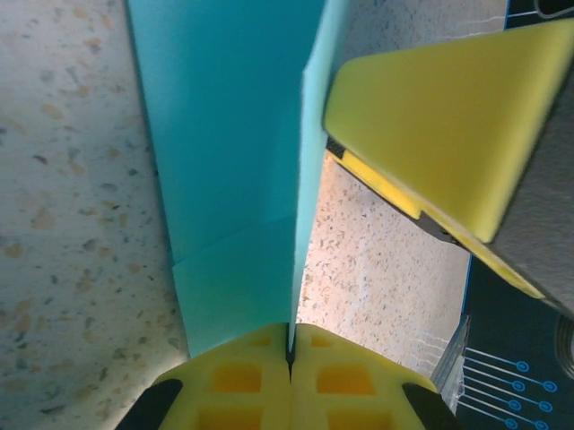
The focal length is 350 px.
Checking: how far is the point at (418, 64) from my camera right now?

Around 2.4 in.

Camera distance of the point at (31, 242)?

Around 2.5 in.

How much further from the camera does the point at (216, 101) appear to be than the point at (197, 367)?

Around 0.9 in.

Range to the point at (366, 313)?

Around 8.0 in.

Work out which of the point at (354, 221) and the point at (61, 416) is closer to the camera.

The point at (61, 416).

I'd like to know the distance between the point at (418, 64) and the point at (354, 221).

Around 4.6 in.

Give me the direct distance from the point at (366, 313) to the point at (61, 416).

Around 6.4 in.

